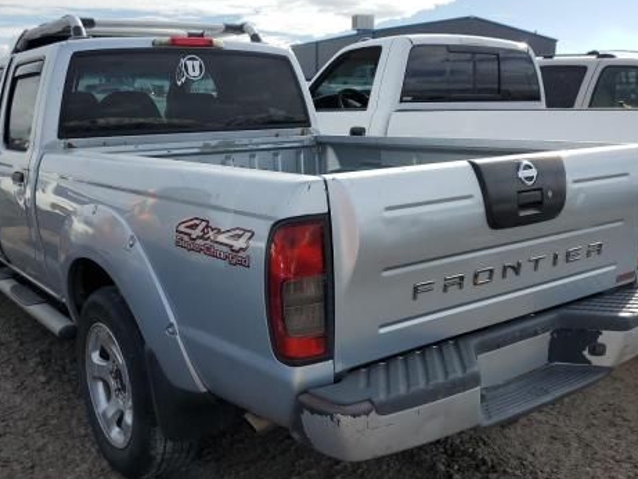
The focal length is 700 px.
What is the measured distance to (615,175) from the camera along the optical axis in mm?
2866

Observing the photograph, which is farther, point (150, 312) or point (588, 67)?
point (588, 67)

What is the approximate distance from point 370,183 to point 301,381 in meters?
0.63

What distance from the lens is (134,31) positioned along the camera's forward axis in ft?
14.3

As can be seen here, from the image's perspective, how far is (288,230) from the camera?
2041 mm

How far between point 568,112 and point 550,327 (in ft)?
8.84

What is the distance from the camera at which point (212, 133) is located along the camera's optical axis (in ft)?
13.5

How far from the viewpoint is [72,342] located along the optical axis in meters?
4.76

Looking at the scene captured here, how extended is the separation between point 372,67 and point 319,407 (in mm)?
5142

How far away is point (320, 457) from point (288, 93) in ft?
7.70

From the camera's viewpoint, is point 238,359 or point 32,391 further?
point 32,391

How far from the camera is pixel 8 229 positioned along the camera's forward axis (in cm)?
429

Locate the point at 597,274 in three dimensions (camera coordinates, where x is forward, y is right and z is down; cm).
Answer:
(295, 117, 15)

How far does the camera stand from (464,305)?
2.47 meters

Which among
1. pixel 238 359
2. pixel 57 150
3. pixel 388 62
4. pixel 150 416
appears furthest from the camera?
pixel 388 62

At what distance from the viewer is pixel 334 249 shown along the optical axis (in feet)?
6.83

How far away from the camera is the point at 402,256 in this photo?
220 cm

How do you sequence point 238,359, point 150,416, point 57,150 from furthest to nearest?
point 57,150 > point 150,416 > point 238,359

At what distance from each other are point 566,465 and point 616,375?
1.26m

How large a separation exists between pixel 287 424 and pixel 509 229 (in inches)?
40.9

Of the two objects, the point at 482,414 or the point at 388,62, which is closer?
the point at 482,414

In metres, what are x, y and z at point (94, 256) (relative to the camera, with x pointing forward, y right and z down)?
(3.00, -0.96, 0.07)

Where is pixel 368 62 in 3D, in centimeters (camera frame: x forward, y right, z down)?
(679, 47, -168)
